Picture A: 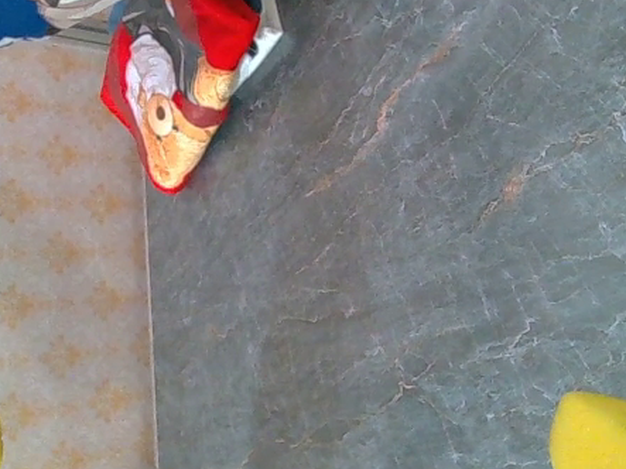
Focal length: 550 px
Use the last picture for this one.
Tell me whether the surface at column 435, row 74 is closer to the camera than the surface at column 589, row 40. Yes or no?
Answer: no
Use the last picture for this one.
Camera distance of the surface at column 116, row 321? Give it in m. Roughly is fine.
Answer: 0.79 m
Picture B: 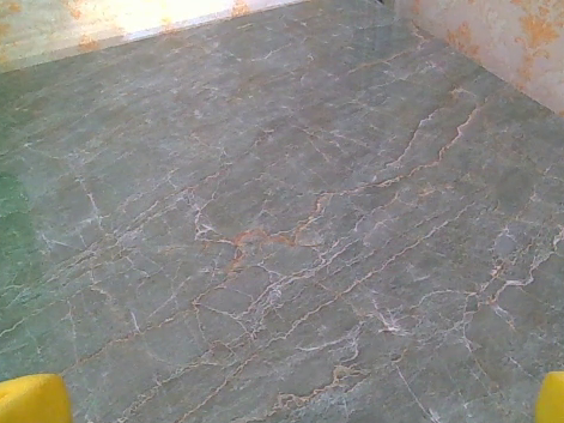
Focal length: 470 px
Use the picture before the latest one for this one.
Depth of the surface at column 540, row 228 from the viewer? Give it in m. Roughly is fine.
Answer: 0.30 m
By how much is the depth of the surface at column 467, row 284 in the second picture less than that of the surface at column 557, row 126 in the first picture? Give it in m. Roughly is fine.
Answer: 0.09 m
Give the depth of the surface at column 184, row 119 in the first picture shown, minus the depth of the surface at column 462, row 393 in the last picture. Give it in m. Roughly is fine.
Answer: 0.35 m
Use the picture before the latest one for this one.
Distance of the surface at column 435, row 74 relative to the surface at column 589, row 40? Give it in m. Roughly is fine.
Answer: 0.09 m
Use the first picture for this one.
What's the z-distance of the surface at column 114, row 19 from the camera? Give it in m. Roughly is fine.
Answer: 0.62 m
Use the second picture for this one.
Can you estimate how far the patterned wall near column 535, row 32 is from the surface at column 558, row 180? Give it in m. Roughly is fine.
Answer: 0.15 m
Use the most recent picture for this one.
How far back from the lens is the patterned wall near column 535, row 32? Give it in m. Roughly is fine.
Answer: 0.33 m
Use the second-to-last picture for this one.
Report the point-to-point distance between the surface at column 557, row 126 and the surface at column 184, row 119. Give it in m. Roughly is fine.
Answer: 0.34 m
